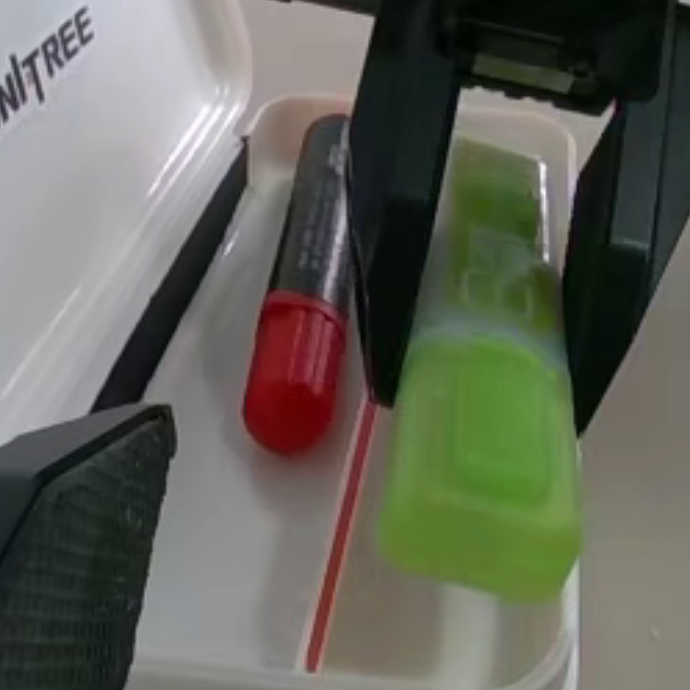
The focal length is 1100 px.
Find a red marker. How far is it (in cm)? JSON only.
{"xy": [297, 347], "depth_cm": 21.1}
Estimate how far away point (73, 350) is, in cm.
20.8
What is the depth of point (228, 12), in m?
0.263
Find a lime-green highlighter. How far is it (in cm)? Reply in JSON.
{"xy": [483, 461], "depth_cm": 13.9}
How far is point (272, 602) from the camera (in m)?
0.177
